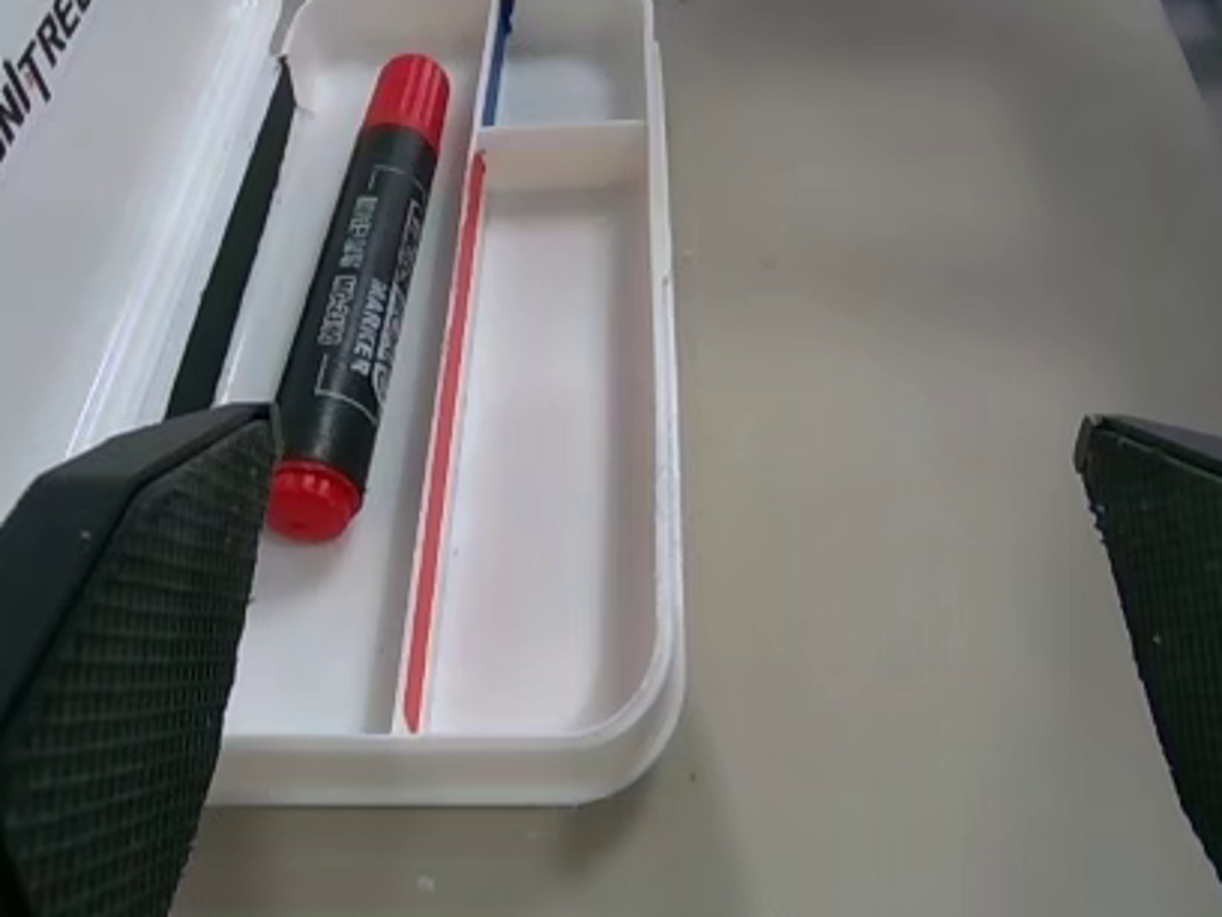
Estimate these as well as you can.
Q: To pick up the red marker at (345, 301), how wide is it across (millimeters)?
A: Roughly 15 mm.
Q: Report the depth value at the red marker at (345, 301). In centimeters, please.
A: Close to 18 cm.
